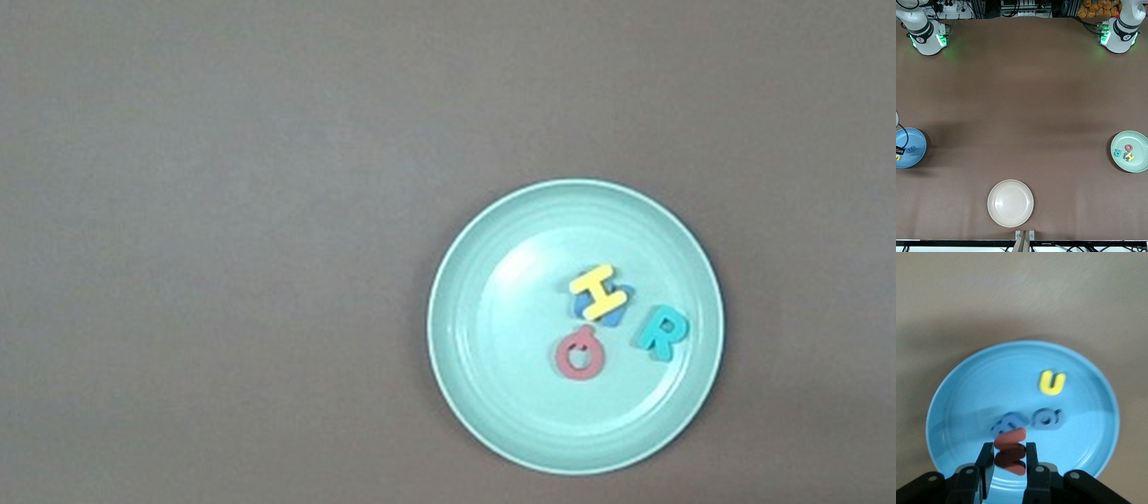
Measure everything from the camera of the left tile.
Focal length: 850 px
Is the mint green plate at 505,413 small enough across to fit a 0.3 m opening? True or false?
True

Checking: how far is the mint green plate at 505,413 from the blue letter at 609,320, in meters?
0.097 m

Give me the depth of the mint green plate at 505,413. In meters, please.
0.595 m

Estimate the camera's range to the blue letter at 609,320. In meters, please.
0.591 m

